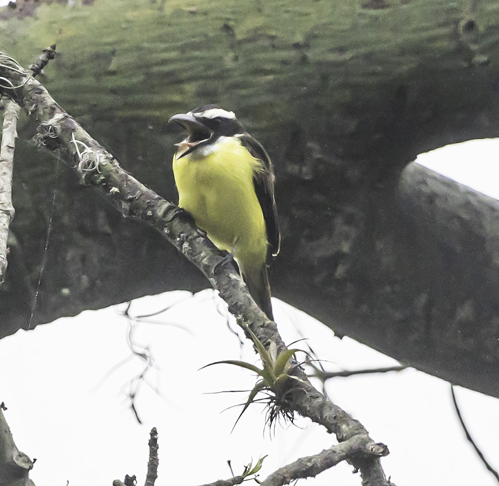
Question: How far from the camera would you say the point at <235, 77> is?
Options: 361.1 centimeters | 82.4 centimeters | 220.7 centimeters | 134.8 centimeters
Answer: 82.4 centimeters

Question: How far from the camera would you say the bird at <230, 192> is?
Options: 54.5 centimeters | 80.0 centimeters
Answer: 80.0 centimeters

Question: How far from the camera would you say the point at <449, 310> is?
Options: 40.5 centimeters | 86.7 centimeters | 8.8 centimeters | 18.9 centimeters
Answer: 86.7 centimeters

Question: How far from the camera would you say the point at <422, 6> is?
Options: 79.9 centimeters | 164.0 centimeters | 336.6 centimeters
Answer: 79.9 centimeters

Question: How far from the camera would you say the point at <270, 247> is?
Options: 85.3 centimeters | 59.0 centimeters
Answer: 85.3 centimeters

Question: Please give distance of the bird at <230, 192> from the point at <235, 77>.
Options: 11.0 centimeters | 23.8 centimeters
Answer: 11.0 centimeters

